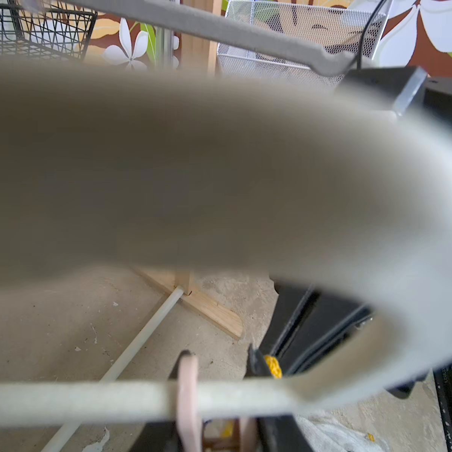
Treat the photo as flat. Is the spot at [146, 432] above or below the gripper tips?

The spot at [146, 432] appears below the gripper tips in the photo.

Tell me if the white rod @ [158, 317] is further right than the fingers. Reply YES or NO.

NO

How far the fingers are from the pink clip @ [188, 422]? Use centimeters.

3.5 centimeters, roughly.

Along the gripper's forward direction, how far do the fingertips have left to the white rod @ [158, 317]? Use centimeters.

Around 20.7 centimeters forward.

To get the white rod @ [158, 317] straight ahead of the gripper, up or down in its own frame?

Move the gripper down.

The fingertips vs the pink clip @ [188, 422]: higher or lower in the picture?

In the picture, the fingertips appear higher than the pink clip @ [188, 422].

